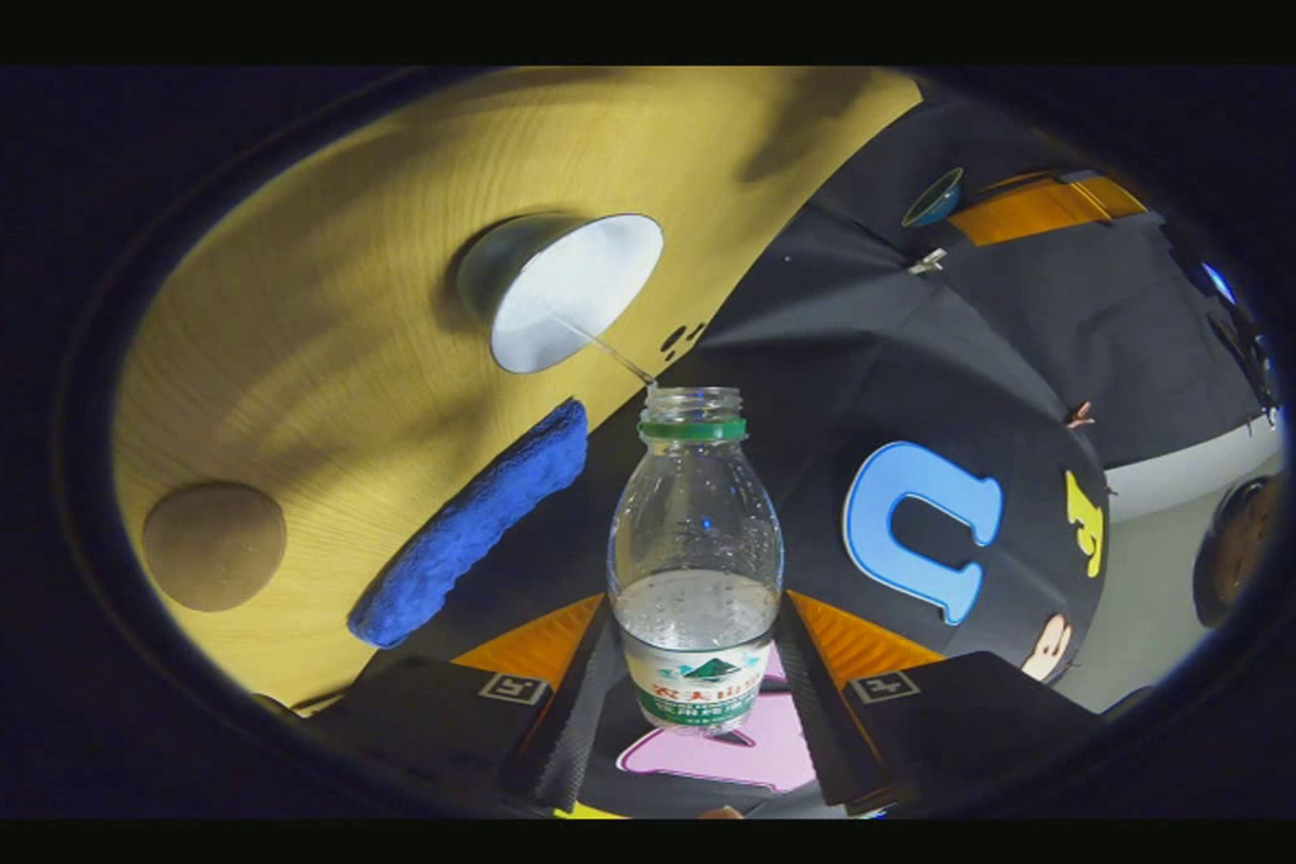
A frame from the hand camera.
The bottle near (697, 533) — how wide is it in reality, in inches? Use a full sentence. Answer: For the bottle near (697, 533), the width is 2.2 inches.
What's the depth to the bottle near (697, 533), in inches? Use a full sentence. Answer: The depth of the bottle near (697, 533) is 4.6 inches.
